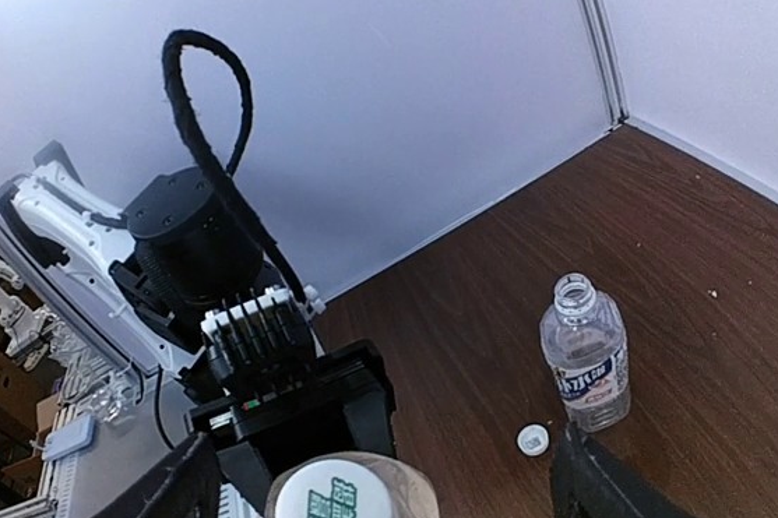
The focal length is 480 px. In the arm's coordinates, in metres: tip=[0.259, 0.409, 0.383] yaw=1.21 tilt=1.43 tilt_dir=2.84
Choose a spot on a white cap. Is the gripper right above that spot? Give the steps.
White cap: pixel (335, 504)
Spot straight below the gripper: (405, 480)
Error right in the image ≈ -0.015 m
Error up in the image ≈ -0.006 m
Image right, in the arm's axes = (cos(yaw), sin(yaw)) = (cos(1.21), sin(1.21)) = (0.353, 0.936)
Image up, in the arm's axes = (-sin(yaw), cos(yaw)) = (-0.936, 0.353)
Move = error right × image right + error up × image up = -0.015 × (0.353, 0.936) + (-0.006) × (-0.936, 0.353) = (0.000, -0.016) m
New position = tip + move = (0.259, 0.409) + (0.000, -0.016) = (0.259, 0.393) m
Length of the move = √(0.000² + (-0.016)²) = 0.016 m
Lined up (within 0.02 m)? 0.016 < 0.02, so yes
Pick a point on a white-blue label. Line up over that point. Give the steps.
White-blue label: pixel (584, 387)
Spot straight below the gripper: (405, 480)
Error right in the image ≈ 0.062 m
Error up in the image ≈ 0.158 m
Image right, in the arm's axes = (cos(yaw), sin(yaw)) = (cos(1.21), sin(1.21)) = (0.353, 0.936)
Image up, in the arm's axes = (-sin(yaw), cos(yaw)) = (-0.936, 0.353)
Move = error right × image right + error up × image up = 0.062 × (0.353, 0.936) + 0.158 × (-0.936, 0.353) = (-0.126, 0.114) m
New position = tip + move = (0.259, 0.409) + (-0.126, 0.114) = (0.133, 0.523) m
Length of the move = √((-0.126)² + 0.114²) = 0.170 m
Lined up already (within 0.02 m)? 0.170 ≥ 0.02, so no
